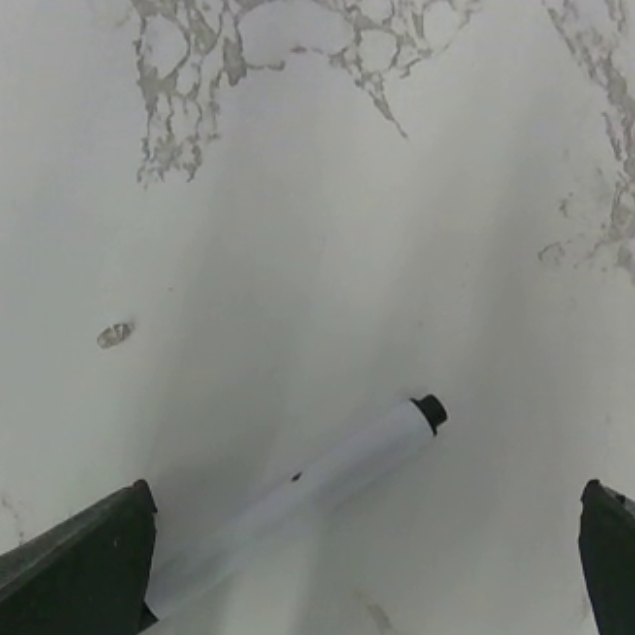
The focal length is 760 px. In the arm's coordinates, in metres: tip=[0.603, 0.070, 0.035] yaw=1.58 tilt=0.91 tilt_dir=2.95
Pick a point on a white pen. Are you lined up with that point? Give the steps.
White pen: at (290, 498)
Spot straight below the gripper: (345, 499)
Gap right in the image ≈ -0.012 m
Gap up in the image ≈ 0.000 m
Image right, in the arm's axes = (cos(yaw), sin(yaw)) = (cos(1.58), sin(1.58)) = (-0.009, 1.000)
Image up, in the arm's axes = (-sin(yaw), cos(yaw)) = (-1.000, -0.009)
Move = gap right · image right + gap up · image up = -0.012 · (-0.009, 1.000) + 0.000 · (-1.000, -0.009) = (0.000, -0.012) m
Target = tip + move = (0.603, 0.070) + (0.000, -0.012) = (0.603, 0.058) m
Distance to move = √(0.000² + (-0.012)²) = 0.012 m
Lined up (within 0.02 m)? 0.012 < 0.02, so yes
